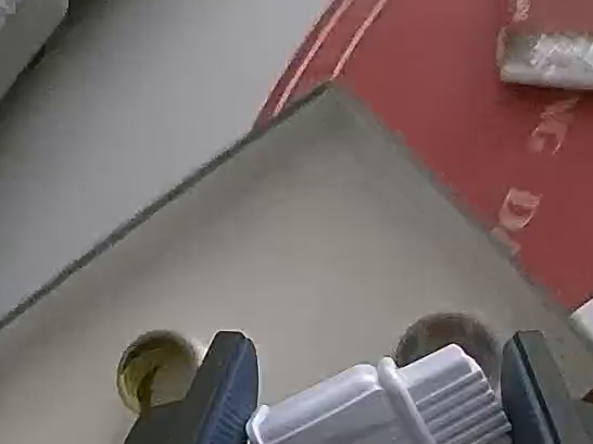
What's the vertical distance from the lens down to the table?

~308mm.

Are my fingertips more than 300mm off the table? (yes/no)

No.

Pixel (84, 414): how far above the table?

~0mm.

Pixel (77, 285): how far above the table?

~17mm.

